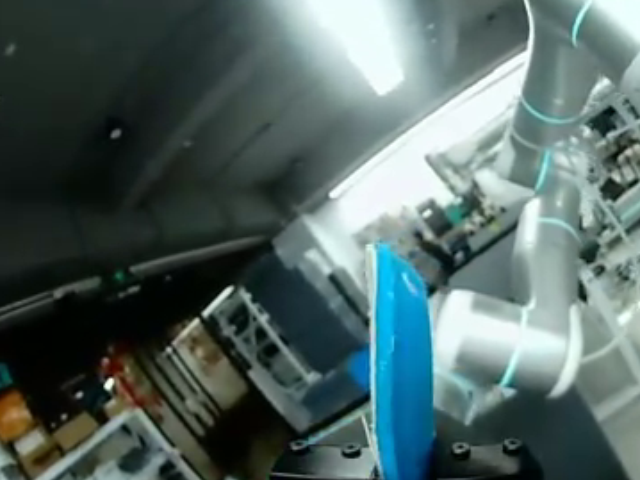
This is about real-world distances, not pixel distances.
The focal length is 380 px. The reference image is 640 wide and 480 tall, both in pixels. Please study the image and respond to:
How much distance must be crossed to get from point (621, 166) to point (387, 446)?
4026mm

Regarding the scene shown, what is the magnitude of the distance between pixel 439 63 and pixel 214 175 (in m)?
3.13

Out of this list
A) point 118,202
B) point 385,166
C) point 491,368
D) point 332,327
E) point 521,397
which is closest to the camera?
point 491,368

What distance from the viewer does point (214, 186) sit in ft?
15.84

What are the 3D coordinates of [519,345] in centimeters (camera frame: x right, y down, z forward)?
(20.0, 10.6, 33.2)

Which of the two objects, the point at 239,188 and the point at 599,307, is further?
the point at 239,188

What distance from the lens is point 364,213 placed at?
509.5cm

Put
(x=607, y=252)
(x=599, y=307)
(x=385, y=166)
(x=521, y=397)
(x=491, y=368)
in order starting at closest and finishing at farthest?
(x=491, y=368), (x=521, y=397), (x=599, y=307), (x=607, y=252), (x=385, y=166)

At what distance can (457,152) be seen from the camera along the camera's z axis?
1.44m

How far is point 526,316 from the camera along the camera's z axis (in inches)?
13.45

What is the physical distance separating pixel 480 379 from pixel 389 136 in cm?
475.4

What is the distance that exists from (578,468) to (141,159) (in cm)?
379.1

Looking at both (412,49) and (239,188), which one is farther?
(239,188)

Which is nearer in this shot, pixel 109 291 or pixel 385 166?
pixel 109 291

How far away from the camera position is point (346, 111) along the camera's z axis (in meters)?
4.82

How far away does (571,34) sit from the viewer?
260 mm

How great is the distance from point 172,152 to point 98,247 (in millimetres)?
1149

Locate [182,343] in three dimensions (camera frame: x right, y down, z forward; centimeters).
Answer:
(-171.1, 118.5, 425.3)

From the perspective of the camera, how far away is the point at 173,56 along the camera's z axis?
8.087 ft

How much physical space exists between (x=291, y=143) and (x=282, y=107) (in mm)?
904

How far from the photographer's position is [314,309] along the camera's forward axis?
2022 millimetres

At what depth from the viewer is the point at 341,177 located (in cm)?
519.4

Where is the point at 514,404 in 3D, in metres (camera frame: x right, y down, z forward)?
(0.379, 0.329, 0.629)
